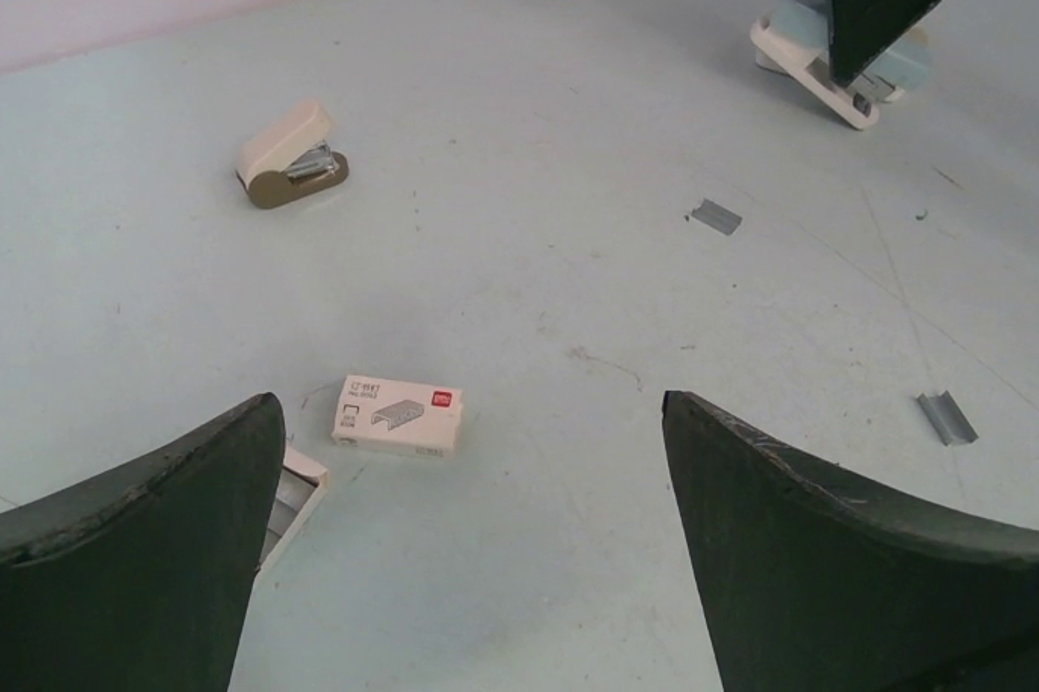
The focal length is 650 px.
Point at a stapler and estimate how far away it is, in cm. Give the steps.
Location: (291, 165)
Endpoints: (238, 174), (326, 141)
Size in pixels = sqrt((326 - 238)^2 + (174 - 141)^2) = 94 px
Actual size ≈ 5.9 cm
Distance from the camera = focal length * actual size / size in pixels = 650 * 5.9 / 94 = 40.8 cm
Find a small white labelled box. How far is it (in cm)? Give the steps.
Location: (399, 418)
Endpoints: (337, 409), (460, 425)
Size in pixels = sqrt((460 - 337)^2 + (425 - 409)^2) = 124 px
Actual size ≈ 5.6 cm
Distance from the camera = focal length * actual size / size in pixels = 650 * 5.6 / 124 = 29.4 cm
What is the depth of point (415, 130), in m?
0.446
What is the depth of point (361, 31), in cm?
52.7
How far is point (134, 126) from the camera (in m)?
0.451
